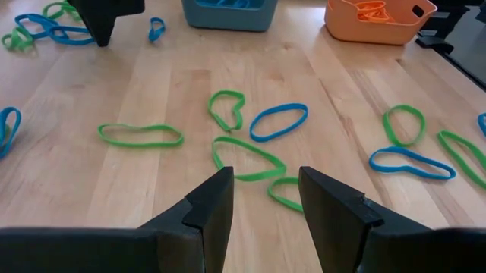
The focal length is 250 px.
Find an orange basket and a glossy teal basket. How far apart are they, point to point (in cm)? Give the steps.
Orange basket: pixel (383, 21), depth: about 36.5 cm
Glossy teal basket: pixel (208, 14), depth: about 36.5 cm
Difference across the image: about 26.3 cm
Depth difference = 36.5 - 36.5 = 0.0 cm
Distance = sqrt(difference across the image^2 + depth difference^2) = sqrt(26.3^2 + 0.0^2) = 26.3 cm
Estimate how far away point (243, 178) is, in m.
0.209
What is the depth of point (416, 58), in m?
0.381
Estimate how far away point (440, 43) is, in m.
0.407
